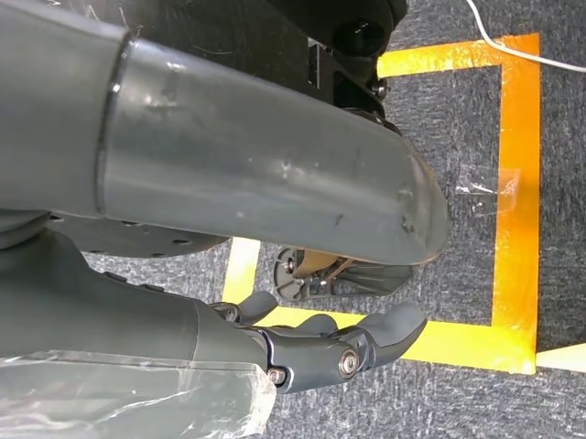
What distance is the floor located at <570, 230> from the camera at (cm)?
around 60.5 cm

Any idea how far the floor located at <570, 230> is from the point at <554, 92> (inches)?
around 10.3 in

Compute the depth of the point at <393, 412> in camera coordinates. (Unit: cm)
around 62.2 cm

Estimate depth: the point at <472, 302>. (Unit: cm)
around 62.8 cm

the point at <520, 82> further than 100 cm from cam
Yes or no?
no

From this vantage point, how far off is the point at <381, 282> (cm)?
around 68.5 cm

